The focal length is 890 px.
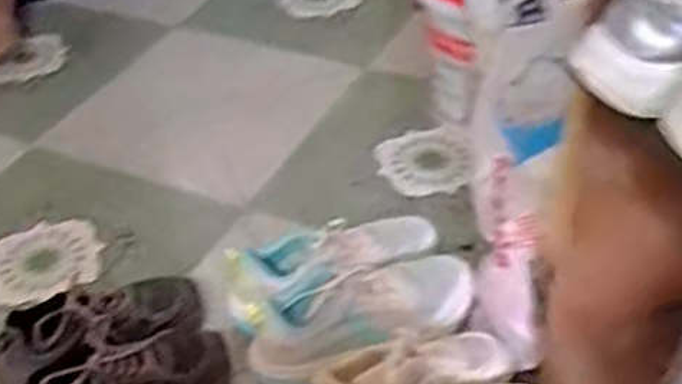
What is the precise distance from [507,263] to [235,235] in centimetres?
42.0

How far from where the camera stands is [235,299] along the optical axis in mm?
1085

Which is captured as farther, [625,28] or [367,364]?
[367,364]

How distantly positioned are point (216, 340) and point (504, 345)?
35.1 centimetres

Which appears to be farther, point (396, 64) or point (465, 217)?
point (396, 64)

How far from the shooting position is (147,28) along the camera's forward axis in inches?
74.57

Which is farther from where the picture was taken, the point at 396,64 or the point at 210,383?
the point at 396,64

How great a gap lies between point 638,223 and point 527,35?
0.34 metres

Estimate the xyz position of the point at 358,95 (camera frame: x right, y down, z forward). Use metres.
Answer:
(0.032, -0.169, 1.568)

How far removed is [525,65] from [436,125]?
0.41 m

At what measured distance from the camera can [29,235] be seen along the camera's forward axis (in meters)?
1.35

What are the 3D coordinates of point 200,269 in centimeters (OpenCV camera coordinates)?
(-19.7, 10.9, 124.7)

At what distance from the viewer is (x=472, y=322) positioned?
1.11 m

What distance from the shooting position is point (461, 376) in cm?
101.0

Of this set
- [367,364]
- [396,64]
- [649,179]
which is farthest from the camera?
[396,64]

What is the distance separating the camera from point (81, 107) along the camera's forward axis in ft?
5.56

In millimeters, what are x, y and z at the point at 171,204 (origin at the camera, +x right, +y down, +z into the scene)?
(-272, 21, 1428)

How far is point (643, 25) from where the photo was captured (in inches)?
24.75

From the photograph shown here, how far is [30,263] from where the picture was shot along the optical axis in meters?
1.30

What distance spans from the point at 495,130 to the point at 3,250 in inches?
29.63

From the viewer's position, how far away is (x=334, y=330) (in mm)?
1054

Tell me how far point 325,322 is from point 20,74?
104.0 cm

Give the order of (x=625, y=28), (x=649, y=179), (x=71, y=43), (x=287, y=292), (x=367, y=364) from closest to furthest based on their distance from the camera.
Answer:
(x=625, y=28) < (x=649, y=179) < (x=367, y=364) < (x=287, y=292) < (x=71, y=43)
